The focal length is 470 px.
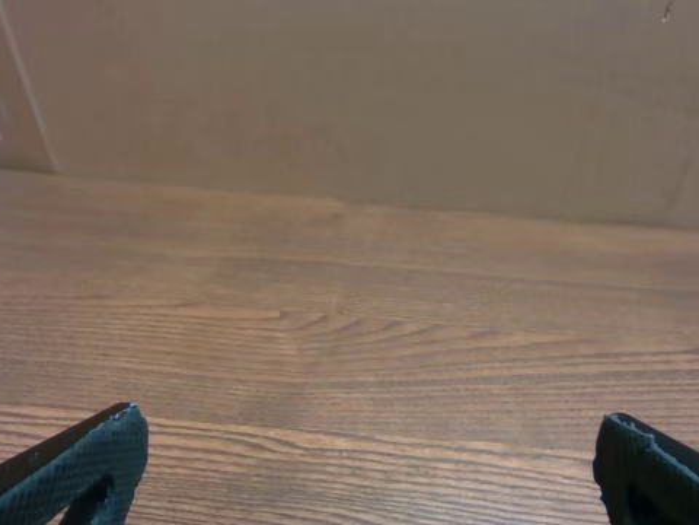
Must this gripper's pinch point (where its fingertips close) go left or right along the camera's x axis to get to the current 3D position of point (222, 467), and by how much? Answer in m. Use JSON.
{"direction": "left", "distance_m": 0.077}

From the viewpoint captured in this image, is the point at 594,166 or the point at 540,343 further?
the point at 594,166

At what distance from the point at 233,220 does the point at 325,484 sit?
356 mm

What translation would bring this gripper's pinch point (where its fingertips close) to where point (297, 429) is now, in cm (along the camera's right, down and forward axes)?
(-3.7, 7.2, 20.7)

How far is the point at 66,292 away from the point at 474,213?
45.7 centimetres

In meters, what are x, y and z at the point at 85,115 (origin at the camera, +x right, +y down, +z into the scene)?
(-0.326, -0.181, 0.599)

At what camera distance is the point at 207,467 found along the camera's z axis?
0.276m

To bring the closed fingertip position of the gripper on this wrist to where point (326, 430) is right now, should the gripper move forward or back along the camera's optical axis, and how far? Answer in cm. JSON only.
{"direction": "forward", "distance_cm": 20.6}

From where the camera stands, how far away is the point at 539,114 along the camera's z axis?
54.5cm

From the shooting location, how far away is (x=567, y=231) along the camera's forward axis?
22.82 inches

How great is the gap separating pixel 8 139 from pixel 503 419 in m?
0.682

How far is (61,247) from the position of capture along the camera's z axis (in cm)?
48.5

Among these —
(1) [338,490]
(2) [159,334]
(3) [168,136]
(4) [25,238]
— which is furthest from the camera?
(3) [168,136]

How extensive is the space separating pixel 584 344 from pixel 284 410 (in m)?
0.253

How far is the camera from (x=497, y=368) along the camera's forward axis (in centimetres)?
35.9

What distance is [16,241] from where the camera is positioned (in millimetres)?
492

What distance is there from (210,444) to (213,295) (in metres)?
0.162

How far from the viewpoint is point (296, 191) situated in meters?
0.627

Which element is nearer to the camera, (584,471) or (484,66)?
(584,471)

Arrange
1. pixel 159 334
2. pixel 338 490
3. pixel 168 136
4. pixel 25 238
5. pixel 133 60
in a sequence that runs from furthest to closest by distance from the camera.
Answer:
pixel 168 136 > pixel 133 60 > pixel 25 238 > pixel 159 334 > pixel 338 490

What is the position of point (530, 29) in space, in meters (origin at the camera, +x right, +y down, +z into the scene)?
(0.196, -0.251, 0.498)

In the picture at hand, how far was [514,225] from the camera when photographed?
0.584 meters

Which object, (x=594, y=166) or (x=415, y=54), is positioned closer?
(x=415, y=54)

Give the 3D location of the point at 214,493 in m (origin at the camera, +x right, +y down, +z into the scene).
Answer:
(-0.074, 0.127, 0.263)

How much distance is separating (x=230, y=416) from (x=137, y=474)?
0.224 meters

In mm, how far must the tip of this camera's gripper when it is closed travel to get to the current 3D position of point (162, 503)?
214

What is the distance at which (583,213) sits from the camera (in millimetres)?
608
